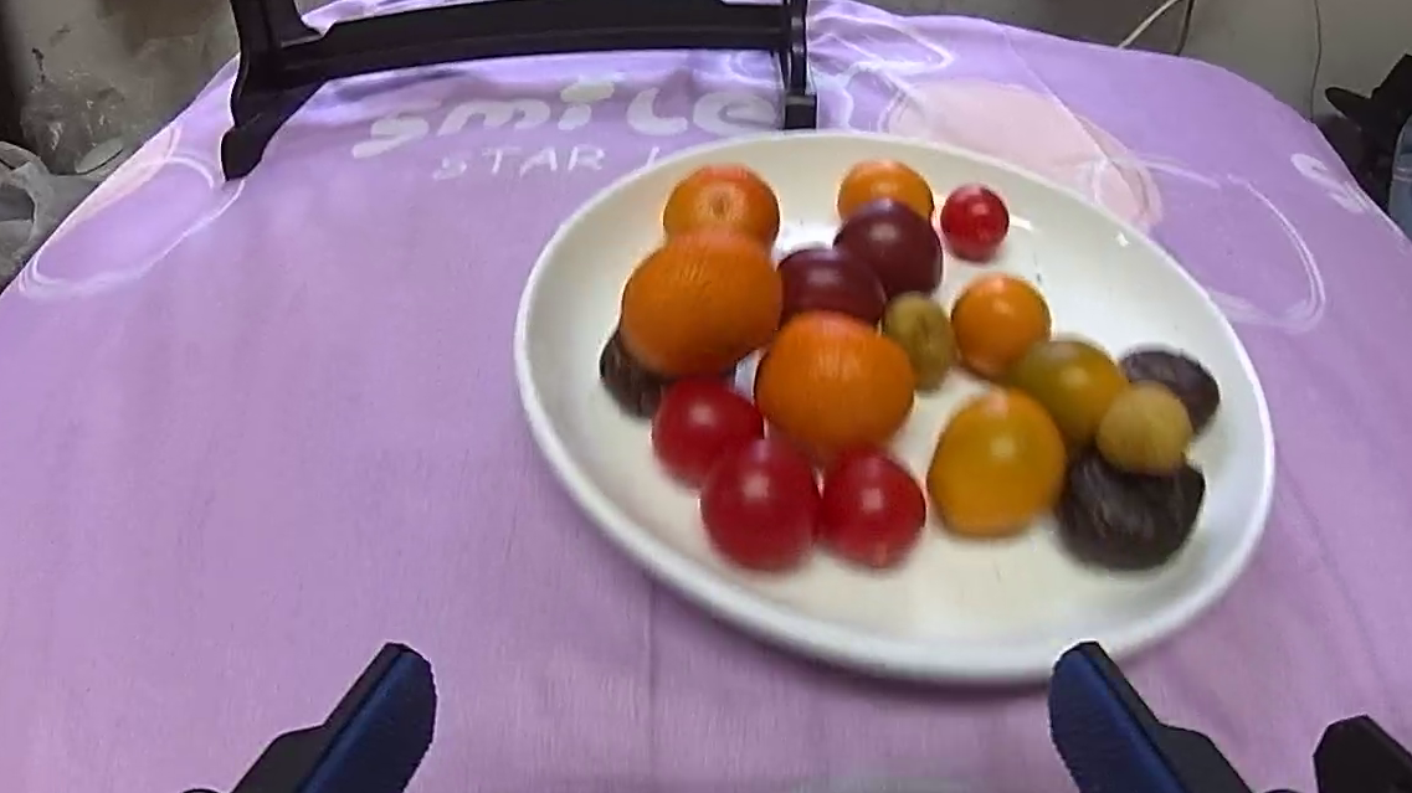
**Which direction, right or left in the image, do you nudge the red tomatoes to move it nearer the yellow-orange fruit @ [995, 458]?**
right

**Pulling a string tight with the red tomatoes as the anchor and the yellow-orange fruit @ [995, 458] as the far end, which way does it stretch in the image, right or left?**
right

**If a crop mistakenly cut the part of the white plate @ [1099, 245] out of the photo, which half was kept, left or right?**
left

